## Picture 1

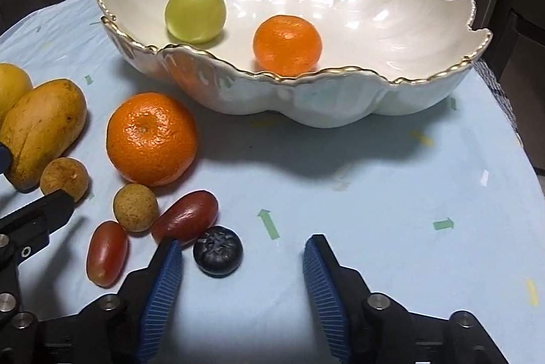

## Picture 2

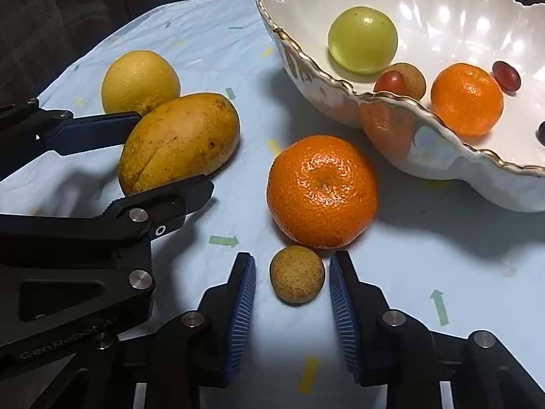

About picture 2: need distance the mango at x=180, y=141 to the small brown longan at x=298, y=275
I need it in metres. 0.083 metres
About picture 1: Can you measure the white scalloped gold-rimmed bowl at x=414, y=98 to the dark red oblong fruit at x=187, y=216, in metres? 0.117 metres
